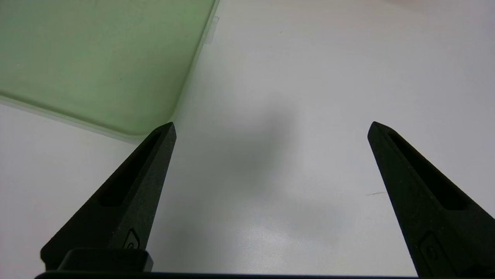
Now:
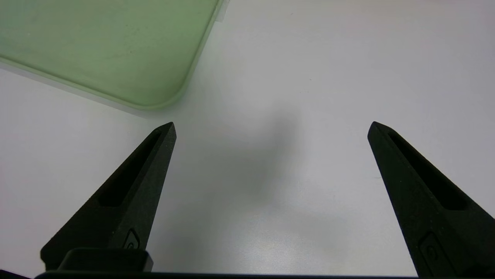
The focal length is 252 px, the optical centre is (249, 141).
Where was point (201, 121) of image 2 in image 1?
[193, 147]
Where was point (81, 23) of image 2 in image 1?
[70, 52]
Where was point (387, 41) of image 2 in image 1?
[377, 56]
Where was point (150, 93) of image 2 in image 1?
[142, 120]
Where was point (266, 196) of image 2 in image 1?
[258, 218]
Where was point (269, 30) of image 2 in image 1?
[259, 50]
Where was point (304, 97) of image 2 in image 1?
[294, 117]
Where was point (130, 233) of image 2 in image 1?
on the gripper
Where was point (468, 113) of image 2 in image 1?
[458, 126]
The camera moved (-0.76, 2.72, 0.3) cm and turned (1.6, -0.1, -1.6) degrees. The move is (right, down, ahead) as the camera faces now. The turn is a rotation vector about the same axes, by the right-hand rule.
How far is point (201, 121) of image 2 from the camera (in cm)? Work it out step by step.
In image 1: (193, 147)
Lens distortion: small
Corrected for the turn = (193, 147) rotated by (-1.6, 0.1, 1.6) degrees = (193, 152)
Shift in y = 152 - 121 = 31 px
Pixels from centre = 152 - 141 = 11 px
Depth = (focal length * move down - pixels from centre * move ahead) / shift = (252 * 2.72 - 11 * 0.3) / 31 = (685.44 - 3.3) / 31 = 682.14 / 31 = 22.0 cm
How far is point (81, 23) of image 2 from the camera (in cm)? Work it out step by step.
In image 1: (70, 52)
Lens distortion: small
Corrected for the turn = (70, 52) rotated by (-1.6, 0.1, 1.6) degrees = (75, 55)
Shift in y = 55 - 23 = 32 px
Pixels from centre = 55 - 141 = -86 px
Depth = (focal length * move down - pixels from centre * move ahead) / shift = (252 * 2.72 - (-86) * 0.3) / 32 = (685.44 - (-25.8)) / 32 = 711.24 / 32 = 22.2 cm
